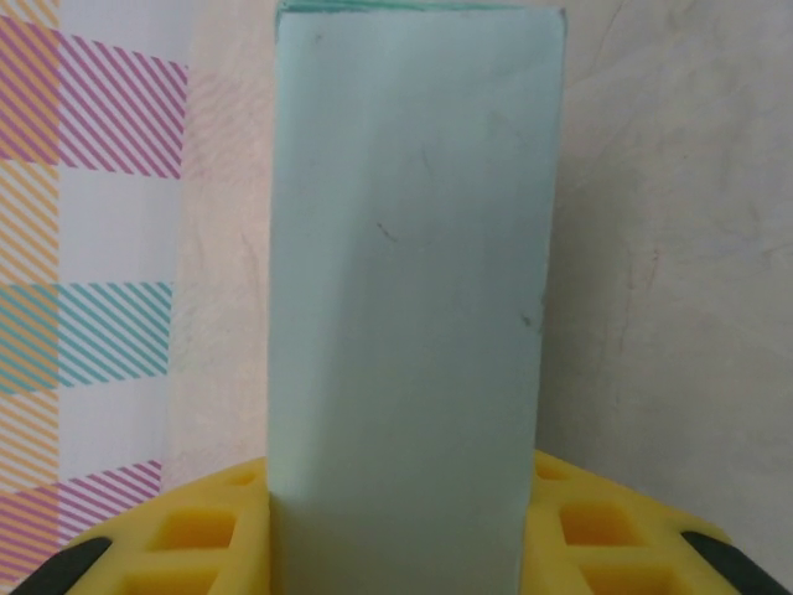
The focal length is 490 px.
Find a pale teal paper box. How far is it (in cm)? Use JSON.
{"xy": [409, 285], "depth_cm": 6.6}
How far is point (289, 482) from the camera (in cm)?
7.1
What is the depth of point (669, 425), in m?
0.127
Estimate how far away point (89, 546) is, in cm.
6.1
